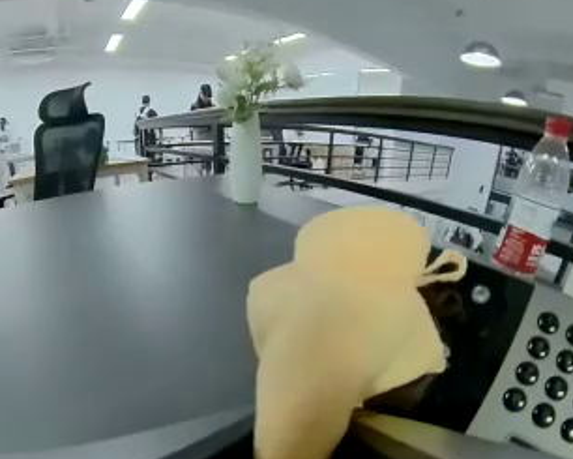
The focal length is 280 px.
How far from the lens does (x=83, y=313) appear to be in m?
0.242

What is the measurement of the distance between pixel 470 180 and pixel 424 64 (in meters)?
3.527

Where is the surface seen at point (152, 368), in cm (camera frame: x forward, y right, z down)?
(18.8, -10.3, 10.2)

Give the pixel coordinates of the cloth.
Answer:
(339, 311)

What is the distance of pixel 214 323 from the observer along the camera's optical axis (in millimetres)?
247

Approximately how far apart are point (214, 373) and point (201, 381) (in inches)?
0.45

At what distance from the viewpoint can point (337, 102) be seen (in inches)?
28.34

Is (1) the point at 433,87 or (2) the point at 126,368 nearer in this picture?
(2) the point at 126,368

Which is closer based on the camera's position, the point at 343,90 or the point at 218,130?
the point at 218,130

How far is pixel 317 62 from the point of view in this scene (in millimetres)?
6037

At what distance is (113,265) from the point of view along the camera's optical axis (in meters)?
0.342

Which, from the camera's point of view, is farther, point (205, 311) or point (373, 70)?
point (373, 70)

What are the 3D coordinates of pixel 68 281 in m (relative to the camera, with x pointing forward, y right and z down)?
(0.298, -0.269, 0.057)

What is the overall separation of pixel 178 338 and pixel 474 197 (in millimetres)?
8080

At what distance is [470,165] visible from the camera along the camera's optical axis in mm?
6289

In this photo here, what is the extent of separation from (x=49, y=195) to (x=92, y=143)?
368 mm

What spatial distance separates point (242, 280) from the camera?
32.4cm

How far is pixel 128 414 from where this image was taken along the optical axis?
146 mm
